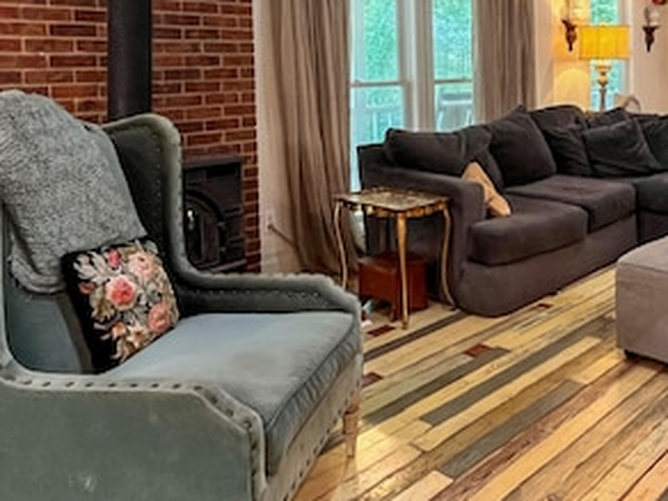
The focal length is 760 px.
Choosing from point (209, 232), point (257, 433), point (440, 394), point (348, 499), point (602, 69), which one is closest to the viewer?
point (257, 433)

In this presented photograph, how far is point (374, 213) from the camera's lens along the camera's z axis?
3.71m

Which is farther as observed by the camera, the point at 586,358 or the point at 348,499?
the point at 586,358

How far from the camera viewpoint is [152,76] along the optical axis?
3.58m

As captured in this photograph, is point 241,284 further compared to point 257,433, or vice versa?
point 241,284

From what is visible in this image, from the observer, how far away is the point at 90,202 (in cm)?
209

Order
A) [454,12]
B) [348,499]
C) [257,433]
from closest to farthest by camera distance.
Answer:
[257,433] → [348,499] → [454,12]

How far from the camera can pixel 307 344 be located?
1.98m

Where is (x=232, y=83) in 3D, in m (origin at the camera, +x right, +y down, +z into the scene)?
(-0.50, -0.86, 4.02)

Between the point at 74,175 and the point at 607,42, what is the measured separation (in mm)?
4828

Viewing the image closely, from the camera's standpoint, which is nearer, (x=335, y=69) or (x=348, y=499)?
(x=348, y=499)

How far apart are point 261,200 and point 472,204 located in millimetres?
1293

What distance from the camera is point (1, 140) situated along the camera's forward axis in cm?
194

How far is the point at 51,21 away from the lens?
3418 mm

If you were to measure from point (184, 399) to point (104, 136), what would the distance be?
41.2 inches

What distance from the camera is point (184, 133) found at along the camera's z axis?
12.7 feet

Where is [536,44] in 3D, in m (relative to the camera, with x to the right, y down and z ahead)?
(1.60, -1.63, 5.77)

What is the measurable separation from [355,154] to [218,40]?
1.11 meters

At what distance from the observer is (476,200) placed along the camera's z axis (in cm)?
360

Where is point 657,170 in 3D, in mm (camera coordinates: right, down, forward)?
(2145, -533, 4737)

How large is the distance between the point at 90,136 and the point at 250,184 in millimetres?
1904

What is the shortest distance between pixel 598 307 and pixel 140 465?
2614 mm

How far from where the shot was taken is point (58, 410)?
1.65 metres
